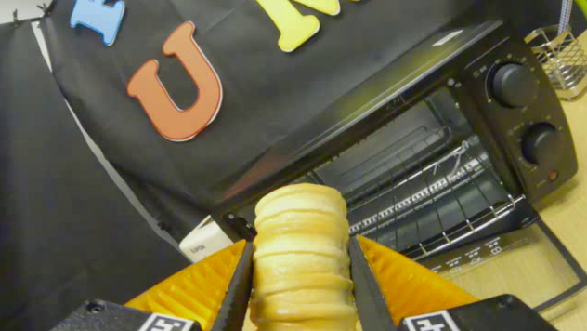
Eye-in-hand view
How far is the spot at [230, 310] from the spot at [263, 311]? (in cm) Just the number.
=> 2.4
Could you estimate how far the spot at [76, 258] is from the camera? (in cm) Just the number.
=> 64.4
What distance separates the spot at [230, 310] from the camera? (in cm) Just the number.
=> 9.1
Determine whether the spot at [154, 243] or the spot at [540, 165] is closer to the camera.
=> spot at [540, 165]
The spot at [526, 239] to the spot at [154, 243], how far? (in cm) Just the number.
=> 91.2
